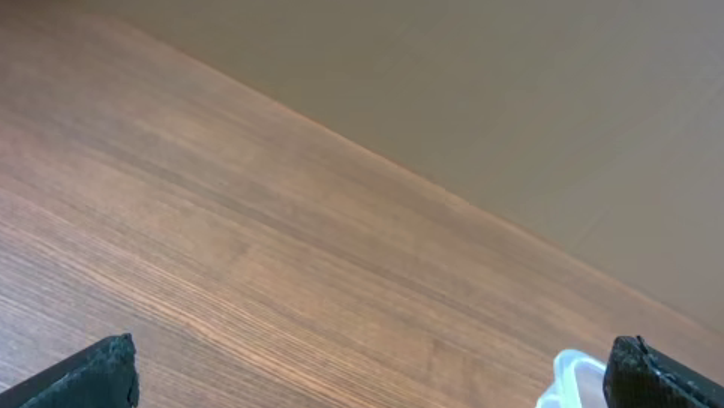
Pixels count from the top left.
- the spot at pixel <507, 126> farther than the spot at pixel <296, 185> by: 10cm
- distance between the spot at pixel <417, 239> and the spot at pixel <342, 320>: 17cm
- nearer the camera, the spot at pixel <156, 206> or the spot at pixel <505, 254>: the spot at pixel <156, 206>
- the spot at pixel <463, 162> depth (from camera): 62cm
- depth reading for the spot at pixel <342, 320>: 36cm
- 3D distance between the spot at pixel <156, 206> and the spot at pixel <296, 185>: 15cm
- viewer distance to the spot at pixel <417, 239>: 50cm
